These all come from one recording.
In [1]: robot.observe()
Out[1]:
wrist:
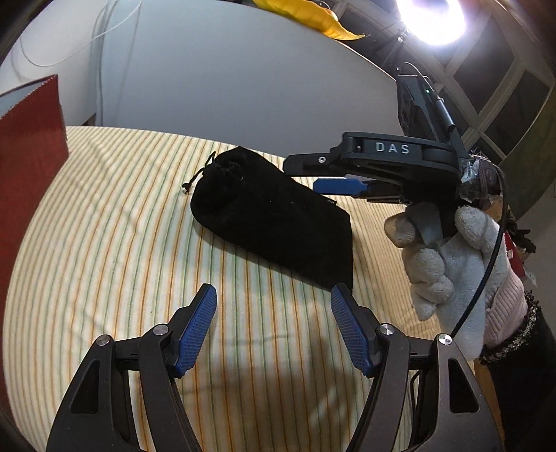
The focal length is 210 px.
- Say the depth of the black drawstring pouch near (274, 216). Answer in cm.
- 16.5 cm.
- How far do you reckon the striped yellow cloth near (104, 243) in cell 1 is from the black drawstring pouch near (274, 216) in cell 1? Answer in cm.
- 13.5 cm.
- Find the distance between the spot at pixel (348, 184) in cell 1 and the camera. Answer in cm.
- 21.2 cm.
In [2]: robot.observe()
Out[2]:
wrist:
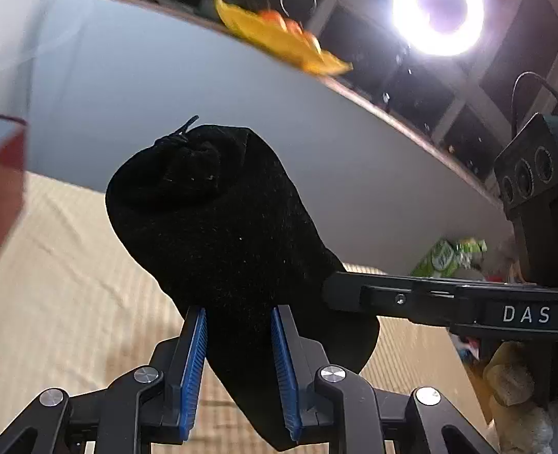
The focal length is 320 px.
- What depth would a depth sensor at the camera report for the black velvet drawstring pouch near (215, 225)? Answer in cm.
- 12.9 cm.
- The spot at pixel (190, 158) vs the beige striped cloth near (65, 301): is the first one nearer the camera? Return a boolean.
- True
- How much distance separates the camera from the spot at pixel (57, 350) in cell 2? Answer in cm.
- 17.3 cm.
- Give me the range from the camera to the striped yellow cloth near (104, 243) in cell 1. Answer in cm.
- 12.3 cm.
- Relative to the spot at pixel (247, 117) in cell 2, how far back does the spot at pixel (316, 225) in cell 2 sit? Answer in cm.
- 19.5 cm.
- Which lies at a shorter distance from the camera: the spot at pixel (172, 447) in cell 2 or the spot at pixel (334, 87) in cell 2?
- The spot at pixel (172, 447) in cell 2.
